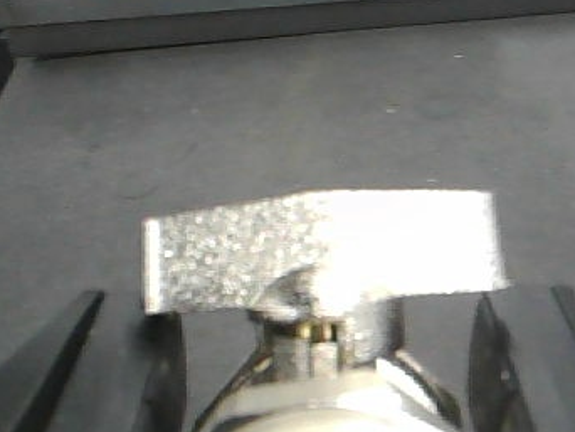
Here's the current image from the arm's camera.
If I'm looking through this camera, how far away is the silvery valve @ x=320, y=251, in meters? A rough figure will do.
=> Approx. 0.10 meters
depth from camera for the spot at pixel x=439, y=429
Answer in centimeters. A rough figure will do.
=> Approx. 8 centimeters
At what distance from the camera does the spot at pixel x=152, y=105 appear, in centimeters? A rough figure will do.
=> Approx. 86 centimeters
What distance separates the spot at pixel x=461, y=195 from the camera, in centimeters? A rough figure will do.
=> Approx. 11 centimeters
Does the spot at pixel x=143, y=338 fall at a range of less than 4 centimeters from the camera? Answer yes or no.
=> No
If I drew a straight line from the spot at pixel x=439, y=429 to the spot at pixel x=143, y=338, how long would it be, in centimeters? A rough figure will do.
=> Approx. 4 centimeters
